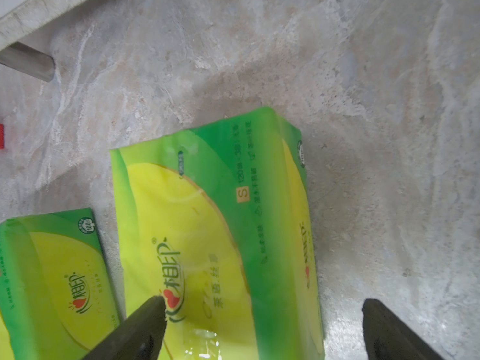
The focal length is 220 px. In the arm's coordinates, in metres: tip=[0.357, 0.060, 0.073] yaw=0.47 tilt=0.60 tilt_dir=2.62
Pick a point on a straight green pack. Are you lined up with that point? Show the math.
Straight green pack: at (217, 239)
Spot straight below the gripper: (263, 307)
Gap right in the picture ≈ -0.020 m
Gap up in the picture ≈ 0.027 m
Picture right, in the arm's axes = (cos(yaw), sin(yaw)) = (cos(0.47), sin(0.47)) = (0.892, 0.453)
Picture up, in the arm's axes = (-sin(yaw), cos(yaw)) = (-0.453, 0.892)
Move = gap right × picture right + gap up × picture up = -0.020 × (0.892, 0.453) + 0.027 × (-0.453, 0.892) = (-0.030, 0.015) m
Goal = tip + move = (0.357, 0.060) + (-0.030, 0.015) = (0.327, 0.075) m
Distance to move = √((-0.030)² + 0.015²) = 0.034 m
Lined up (within 0.02 m)? 0.034 ≥ 0.02, so no
